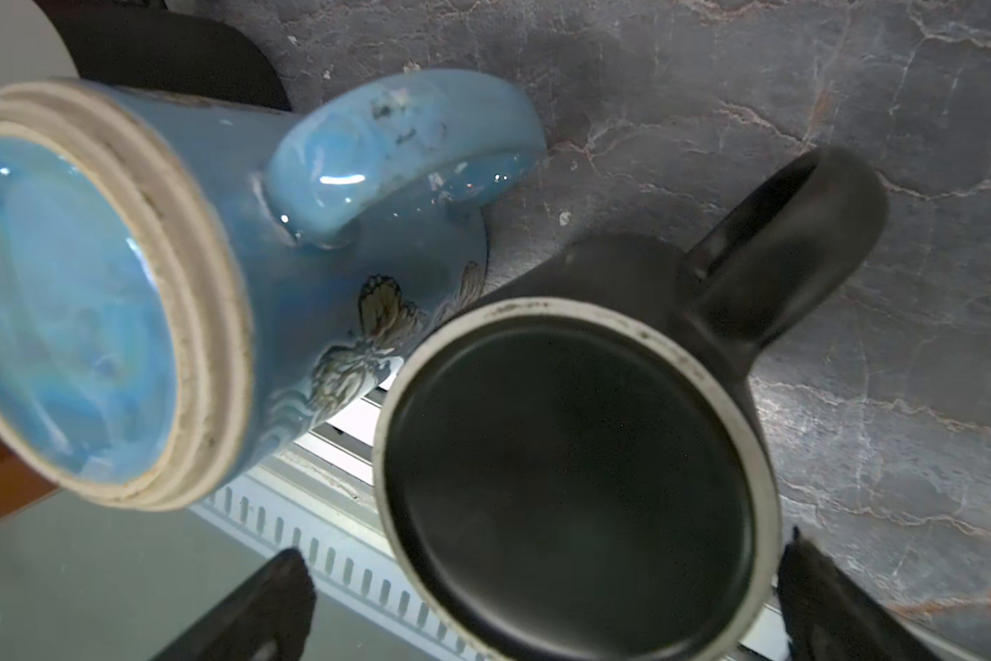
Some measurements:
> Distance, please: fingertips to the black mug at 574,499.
1.7 cm
